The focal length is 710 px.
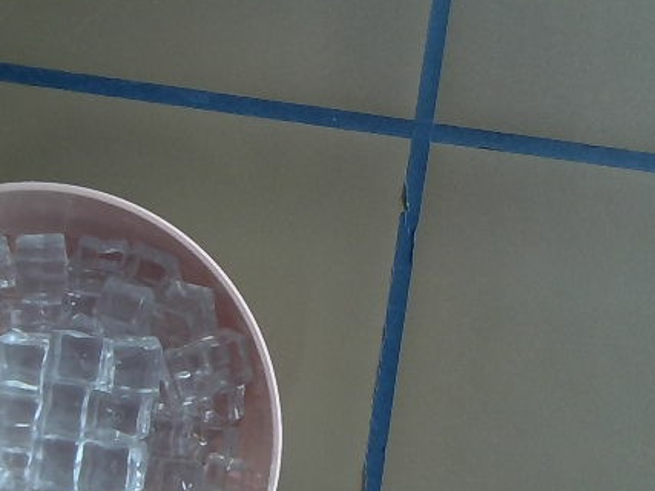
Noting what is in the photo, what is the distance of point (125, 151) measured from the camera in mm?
388

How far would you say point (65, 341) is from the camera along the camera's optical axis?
327mm

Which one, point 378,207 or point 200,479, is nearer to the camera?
point 200,479

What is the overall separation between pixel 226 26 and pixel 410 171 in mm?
127

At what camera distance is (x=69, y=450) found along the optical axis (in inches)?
12.84

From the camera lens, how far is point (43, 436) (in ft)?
1.071

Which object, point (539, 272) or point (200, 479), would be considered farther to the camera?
point (539, 272)

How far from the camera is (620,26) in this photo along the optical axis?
383 mm

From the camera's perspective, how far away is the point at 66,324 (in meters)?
0.331

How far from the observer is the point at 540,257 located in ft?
1.239

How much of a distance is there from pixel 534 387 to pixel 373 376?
0.086 meters

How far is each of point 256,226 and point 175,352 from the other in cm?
8.8

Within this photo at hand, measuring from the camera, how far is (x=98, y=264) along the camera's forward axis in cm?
34.1

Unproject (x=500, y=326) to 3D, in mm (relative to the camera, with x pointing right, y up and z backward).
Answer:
(93, -43, -376)

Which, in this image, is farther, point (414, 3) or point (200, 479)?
point (414, 3)

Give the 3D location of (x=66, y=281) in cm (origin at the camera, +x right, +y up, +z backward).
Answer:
(-12.2, -1.7, -33.5)

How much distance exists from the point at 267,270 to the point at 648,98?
0.225 meters

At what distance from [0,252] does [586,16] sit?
32.2 centimetres

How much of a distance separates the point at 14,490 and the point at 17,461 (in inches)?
0.55

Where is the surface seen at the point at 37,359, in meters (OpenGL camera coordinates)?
(-0.133, -0.052, -0.327)

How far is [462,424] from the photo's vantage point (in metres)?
0.374
